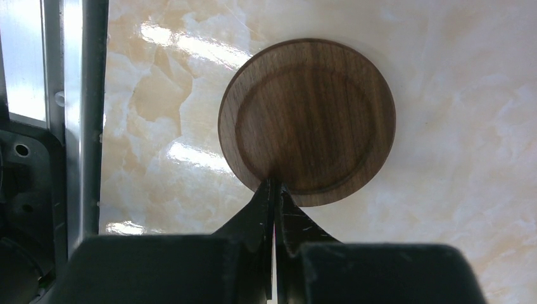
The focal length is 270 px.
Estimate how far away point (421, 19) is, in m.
0.122
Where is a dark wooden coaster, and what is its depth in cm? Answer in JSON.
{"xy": [306, 117], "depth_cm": 13.6}
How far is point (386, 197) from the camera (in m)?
0.161
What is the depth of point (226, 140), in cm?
14.3
